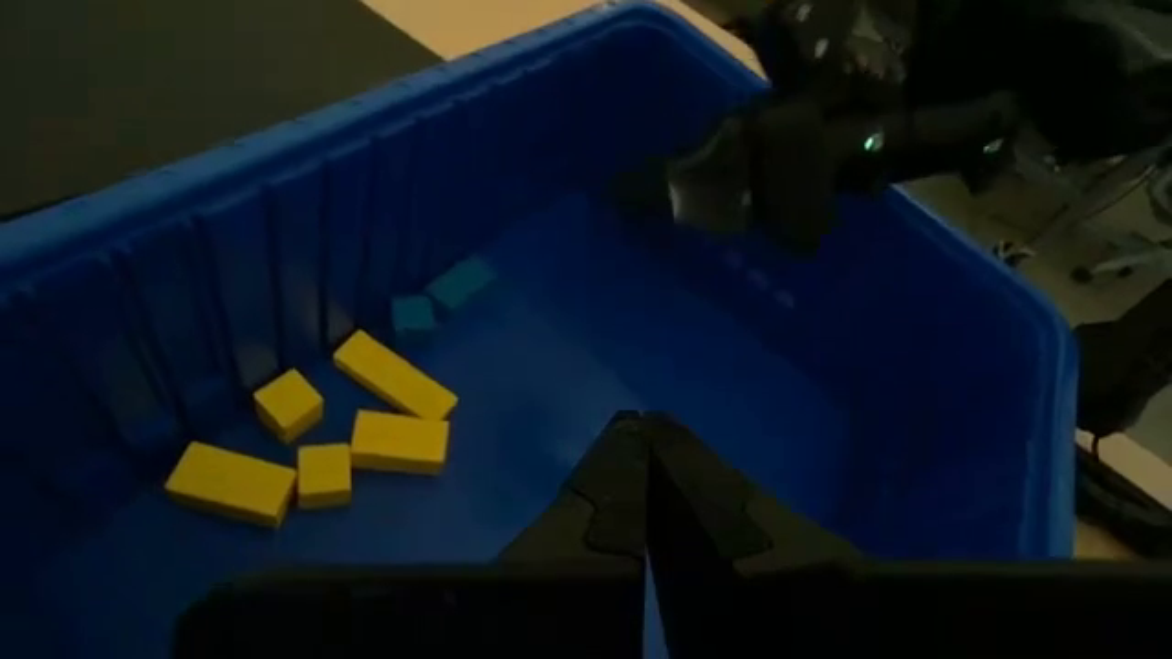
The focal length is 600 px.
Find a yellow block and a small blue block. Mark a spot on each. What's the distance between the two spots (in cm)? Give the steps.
Yellow block: pixel (229, 484), depth ≈ 32.7 cm
Small blue block: pixel (462, 282), depth ≈ 48.5 cm
Gap across the image ≈ 15.8 cm
Depth gap = 48.5 - 32.7 = 15.8 cm
Straight-line distance = √(gap across the image² + depth gap²) = √(15.8² + 15.8²) = 22.3 cm
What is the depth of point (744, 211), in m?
0.299
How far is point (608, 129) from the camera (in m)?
0.543
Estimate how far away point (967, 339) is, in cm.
43.8
